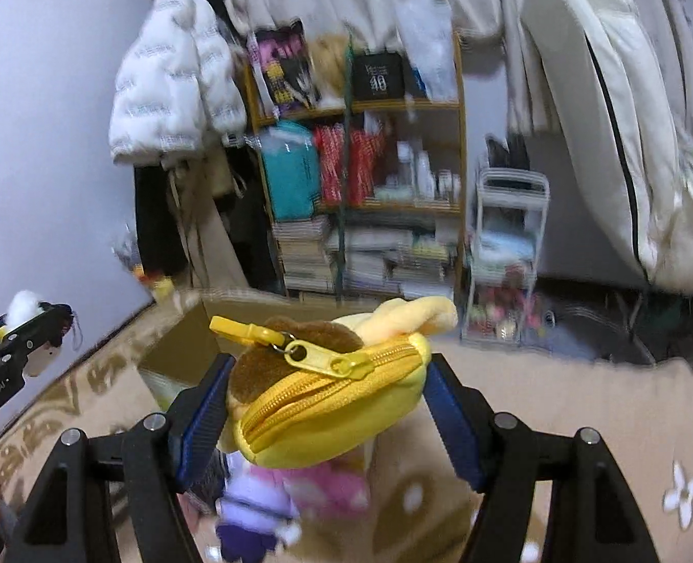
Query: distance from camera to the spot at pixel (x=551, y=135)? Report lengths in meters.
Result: around 0.882 m
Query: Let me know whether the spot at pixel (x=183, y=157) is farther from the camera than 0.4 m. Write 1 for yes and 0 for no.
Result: 1
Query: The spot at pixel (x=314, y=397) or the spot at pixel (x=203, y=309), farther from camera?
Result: the spot at pixel (x=203, y=309)
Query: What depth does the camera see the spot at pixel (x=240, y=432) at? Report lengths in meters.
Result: around 0.087 m
